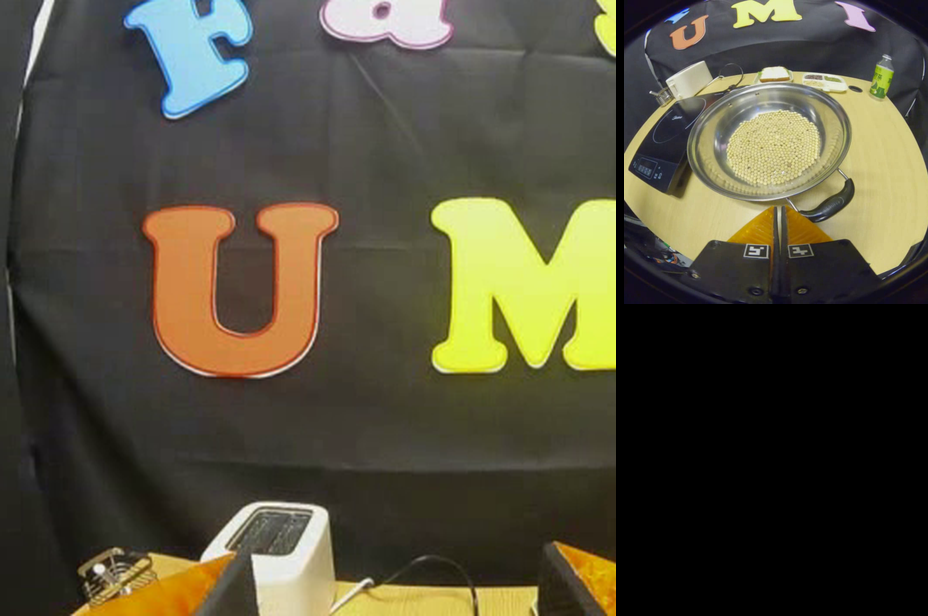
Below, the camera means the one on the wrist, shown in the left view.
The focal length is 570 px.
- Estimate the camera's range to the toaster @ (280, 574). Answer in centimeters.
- 51.1 cm.
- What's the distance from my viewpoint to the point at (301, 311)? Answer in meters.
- Roughly 0.812 m.
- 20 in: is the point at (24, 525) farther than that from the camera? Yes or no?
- yes
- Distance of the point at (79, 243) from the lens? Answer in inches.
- I'd say 34.7 in.
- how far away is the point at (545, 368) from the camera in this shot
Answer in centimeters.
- About 74.4 cm from the camera.
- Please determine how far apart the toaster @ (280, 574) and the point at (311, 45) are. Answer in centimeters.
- Somewhere around 84.6 cm.
